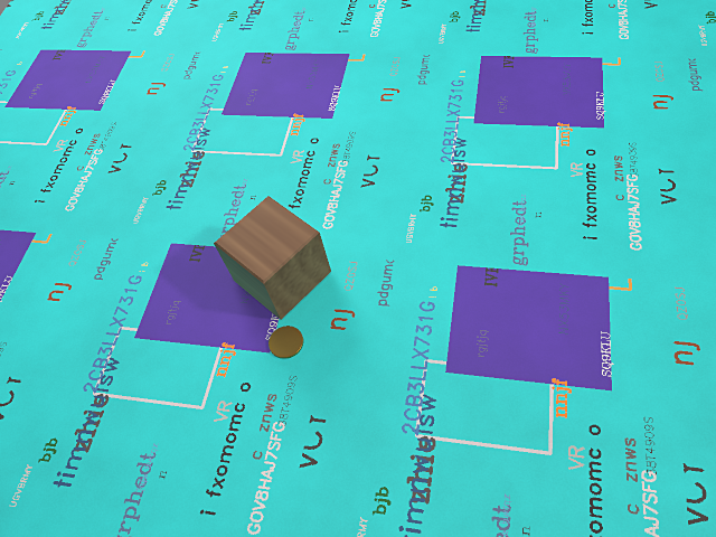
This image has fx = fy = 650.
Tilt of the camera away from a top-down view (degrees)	33 deg
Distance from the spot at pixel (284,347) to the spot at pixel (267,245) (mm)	57 mm
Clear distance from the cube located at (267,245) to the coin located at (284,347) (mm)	5 mm
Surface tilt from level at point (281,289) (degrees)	90 deg
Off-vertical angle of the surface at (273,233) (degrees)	90 deg
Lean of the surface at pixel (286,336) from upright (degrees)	90 deg
